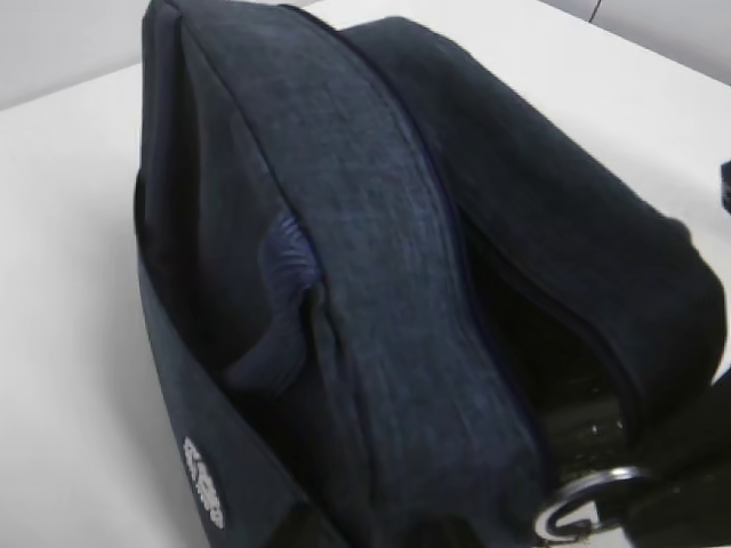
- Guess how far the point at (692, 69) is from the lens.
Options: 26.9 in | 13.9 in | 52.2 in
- 26.9 in
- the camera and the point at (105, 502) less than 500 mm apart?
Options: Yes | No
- Yes
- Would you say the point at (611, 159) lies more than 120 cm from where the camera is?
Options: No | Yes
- No
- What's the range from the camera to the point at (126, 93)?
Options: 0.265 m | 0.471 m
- 0.471 m
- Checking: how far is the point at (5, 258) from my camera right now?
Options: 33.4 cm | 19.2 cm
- 33.4 cm
